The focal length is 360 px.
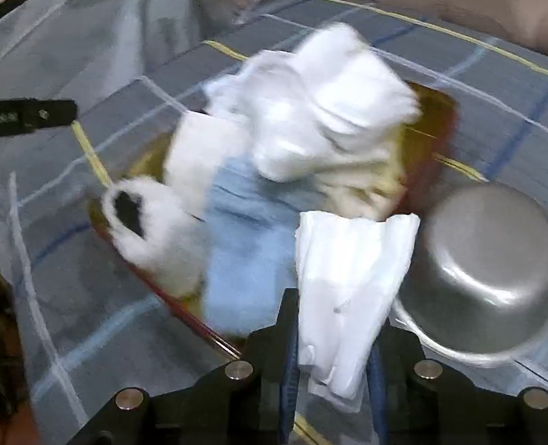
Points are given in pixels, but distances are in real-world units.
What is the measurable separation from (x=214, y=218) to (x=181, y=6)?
0.782m

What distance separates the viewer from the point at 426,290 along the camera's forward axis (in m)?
0.184

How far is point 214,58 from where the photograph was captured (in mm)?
438

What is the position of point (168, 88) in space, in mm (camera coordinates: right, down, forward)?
(-133, -159, 408)

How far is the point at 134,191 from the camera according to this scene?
21.8cm

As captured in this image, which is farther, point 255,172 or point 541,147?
point 541,147

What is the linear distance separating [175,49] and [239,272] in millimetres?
814

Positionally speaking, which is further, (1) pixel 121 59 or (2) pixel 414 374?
(1) pixel 121 59

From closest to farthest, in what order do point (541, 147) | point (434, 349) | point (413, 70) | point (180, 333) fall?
point (434, 349), point (180, 333), point (541, 147), point (413, 70)

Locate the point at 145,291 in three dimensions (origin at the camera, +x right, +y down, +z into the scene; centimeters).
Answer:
(-9.1, 4.8, 24.0)

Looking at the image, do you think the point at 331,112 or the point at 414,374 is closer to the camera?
the point at 414,374

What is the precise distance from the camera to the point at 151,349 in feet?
0.698

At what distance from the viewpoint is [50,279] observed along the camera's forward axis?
25.5cm

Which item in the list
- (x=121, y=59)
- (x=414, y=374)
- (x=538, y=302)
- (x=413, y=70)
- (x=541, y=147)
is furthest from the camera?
(x=121, y=59)

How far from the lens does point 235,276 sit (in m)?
0.194

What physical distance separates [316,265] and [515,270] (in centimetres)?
12.5

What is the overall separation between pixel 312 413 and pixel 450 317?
0.092 meters

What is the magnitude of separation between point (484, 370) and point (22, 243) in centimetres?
38.5

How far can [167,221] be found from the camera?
0.211 meters

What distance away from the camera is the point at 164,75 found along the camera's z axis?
433 mm

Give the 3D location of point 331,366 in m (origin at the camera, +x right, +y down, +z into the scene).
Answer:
(0.015, 0.041, 0.095)

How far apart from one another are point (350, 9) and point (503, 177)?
1.245ft

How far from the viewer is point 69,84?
0.721 metres
